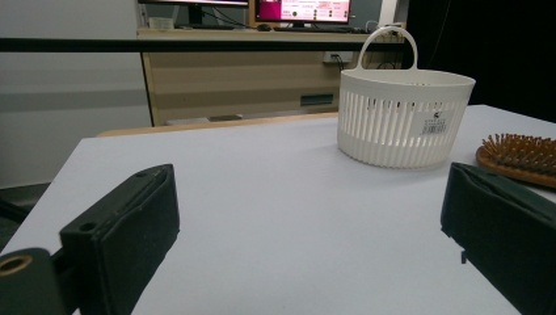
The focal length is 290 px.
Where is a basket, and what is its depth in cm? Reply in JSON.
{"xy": [401, 105], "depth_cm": 30.4}
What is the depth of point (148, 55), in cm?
128.3
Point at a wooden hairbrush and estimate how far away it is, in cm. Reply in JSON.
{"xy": [516, 155], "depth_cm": 32.8}
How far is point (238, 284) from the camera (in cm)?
18.5
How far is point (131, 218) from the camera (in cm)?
6.5
